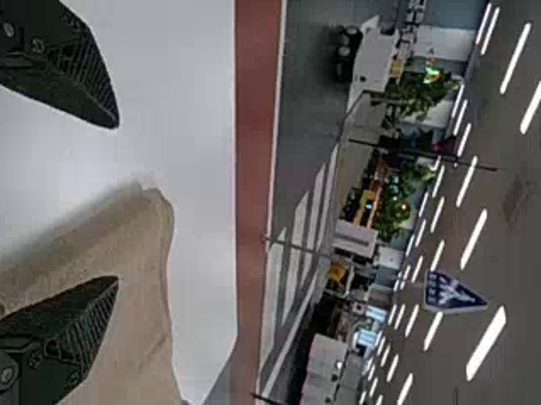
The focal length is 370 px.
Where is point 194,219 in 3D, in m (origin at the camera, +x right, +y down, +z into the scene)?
(-0.104, 0.023, 0.496)

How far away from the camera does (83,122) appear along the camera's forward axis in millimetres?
286

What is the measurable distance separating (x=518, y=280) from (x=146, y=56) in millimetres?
5106

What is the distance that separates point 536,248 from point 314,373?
5.14 m

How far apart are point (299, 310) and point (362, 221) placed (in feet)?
9.89

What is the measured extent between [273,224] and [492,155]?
5.00m

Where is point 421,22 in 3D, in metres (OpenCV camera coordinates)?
(5.082, -6.075, 12.496)

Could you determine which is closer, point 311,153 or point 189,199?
point 189,199

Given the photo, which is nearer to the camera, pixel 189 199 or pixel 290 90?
pixel 189 199

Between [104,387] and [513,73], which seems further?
[513,73]

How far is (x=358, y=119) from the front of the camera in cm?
761.8

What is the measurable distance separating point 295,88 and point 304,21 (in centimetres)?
60.8

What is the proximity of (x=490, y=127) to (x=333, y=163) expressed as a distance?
11.639ft

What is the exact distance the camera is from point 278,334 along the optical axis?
18.620ft

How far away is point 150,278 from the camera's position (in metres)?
0.40

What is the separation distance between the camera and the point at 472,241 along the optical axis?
6455 millimetres

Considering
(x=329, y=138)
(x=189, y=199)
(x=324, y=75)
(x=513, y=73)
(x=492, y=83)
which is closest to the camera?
(x=189, y=199)

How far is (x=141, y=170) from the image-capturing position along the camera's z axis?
36.7cm

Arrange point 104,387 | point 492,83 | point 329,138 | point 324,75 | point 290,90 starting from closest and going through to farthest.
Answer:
point 104,387 < point 290,90 < point 324,75 < point 329,138 < point 492,83

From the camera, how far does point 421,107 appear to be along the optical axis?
8369mm

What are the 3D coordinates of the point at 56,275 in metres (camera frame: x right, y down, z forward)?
(-0.160, 0.055, 0.268)

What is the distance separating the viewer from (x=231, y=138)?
53.2 centimetres

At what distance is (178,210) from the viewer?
45.3cm
